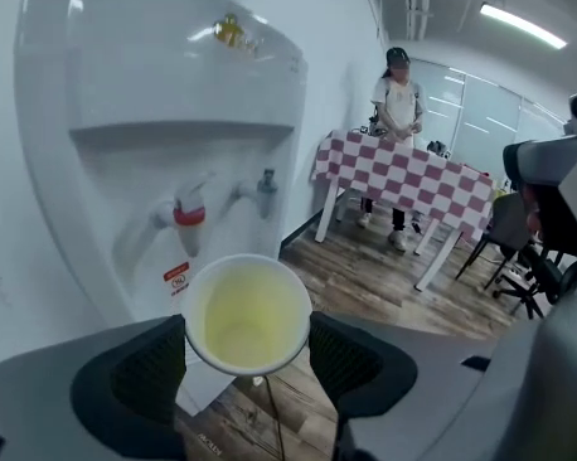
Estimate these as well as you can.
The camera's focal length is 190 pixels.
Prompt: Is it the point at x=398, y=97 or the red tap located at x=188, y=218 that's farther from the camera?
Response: the point at x=398, y=97

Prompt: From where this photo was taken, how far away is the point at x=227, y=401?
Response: roughly 0.456 metres

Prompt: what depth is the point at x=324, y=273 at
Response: roughly 1.090 metres

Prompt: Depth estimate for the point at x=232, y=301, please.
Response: roughly 0.098 metres

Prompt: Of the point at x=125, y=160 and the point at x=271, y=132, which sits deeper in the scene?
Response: the point at x=271, y=132

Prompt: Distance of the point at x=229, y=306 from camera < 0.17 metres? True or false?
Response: true

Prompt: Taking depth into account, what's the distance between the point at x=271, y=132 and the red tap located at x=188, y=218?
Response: roughly 0.148 metres

